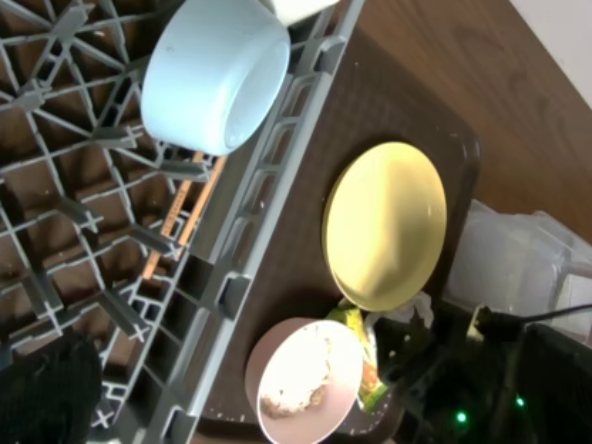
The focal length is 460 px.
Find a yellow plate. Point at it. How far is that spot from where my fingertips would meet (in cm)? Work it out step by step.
Where the fingertips would meet: at (298, 352), depth ≈ 9.5 cm
Yellow plate: at (386, 211), depth ≈ 51.8 cm
Ahead = object depth - fingertip depth = 51.8 - 9.5 = 42.3 cm
Right of the fingertips ≈ 9.4 cm
Down from the fingertips ≈ -0.9 cm
Straight-line distance = sqrt(ahead^2 + right^2 + down^2) = sqrt(42.3^2 + 9.4^2 + (-0.9)^2) = 43.3 cm
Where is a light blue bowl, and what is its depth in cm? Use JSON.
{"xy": [215, 74], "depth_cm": 26.3}
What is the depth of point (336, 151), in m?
0.473
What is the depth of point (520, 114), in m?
0.678
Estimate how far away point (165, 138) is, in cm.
29.1
